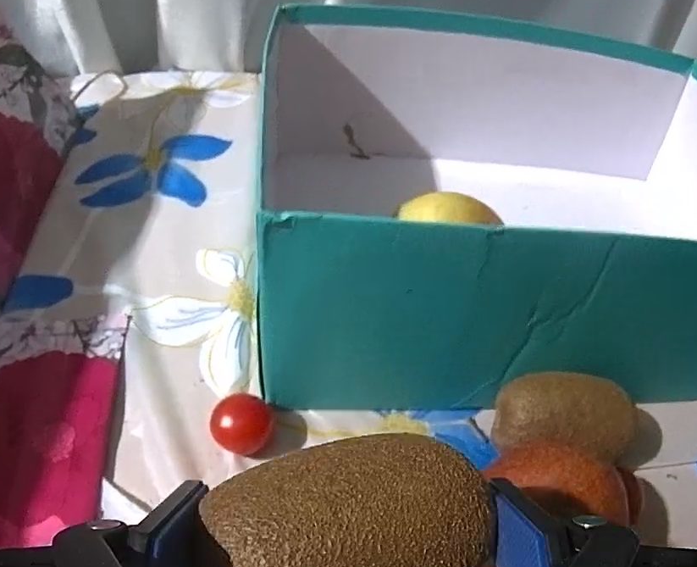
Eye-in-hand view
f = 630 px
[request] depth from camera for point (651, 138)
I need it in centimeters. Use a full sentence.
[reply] The estimated depth of point (651, 138) from the camera is 41.9 centimeters.
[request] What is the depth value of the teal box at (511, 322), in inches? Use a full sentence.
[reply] The range from the camera to the teal box at (511, 322) is 9.5 inches.
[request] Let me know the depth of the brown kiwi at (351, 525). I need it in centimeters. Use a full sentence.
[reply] Measured from the camera, the brown kiwi at (351, 525) is 11.5 centimeters away.
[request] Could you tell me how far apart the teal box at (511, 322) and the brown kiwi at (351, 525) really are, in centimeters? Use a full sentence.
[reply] Measured in 3D, the distance from the teal box at (511, 322) to the brown kiwi at (351, 525) is 14.6 centimeters.
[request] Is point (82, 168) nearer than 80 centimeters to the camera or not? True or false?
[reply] true
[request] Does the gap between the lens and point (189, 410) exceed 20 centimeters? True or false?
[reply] true
